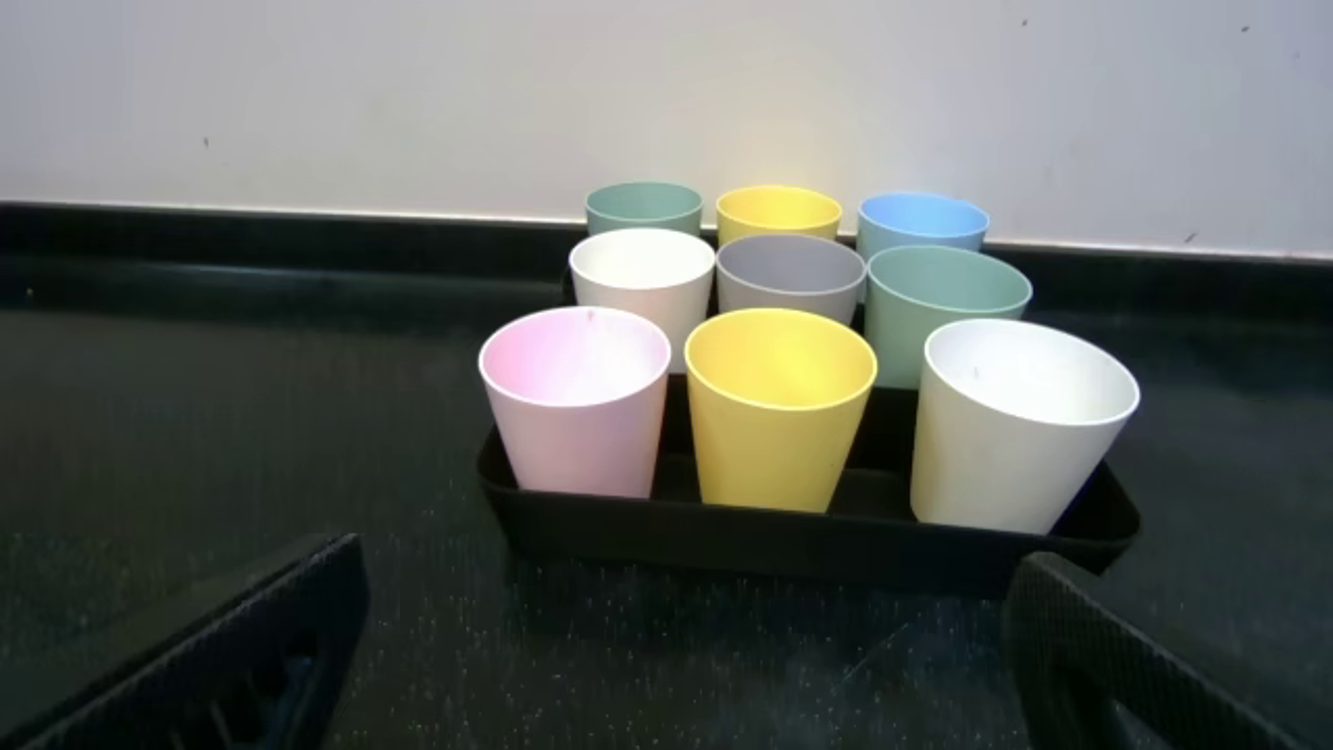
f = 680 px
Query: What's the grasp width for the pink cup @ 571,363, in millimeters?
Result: Looks like 74 mm.
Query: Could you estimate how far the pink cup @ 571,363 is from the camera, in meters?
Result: It's about 0.33 m away.
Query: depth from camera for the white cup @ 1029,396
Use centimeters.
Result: 32 cm or so.
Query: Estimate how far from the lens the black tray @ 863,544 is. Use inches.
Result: It's 11 in away.
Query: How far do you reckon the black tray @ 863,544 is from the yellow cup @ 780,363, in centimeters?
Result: Looks like 10 cm.
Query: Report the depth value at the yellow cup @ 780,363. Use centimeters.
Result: The depth is 34 cm.
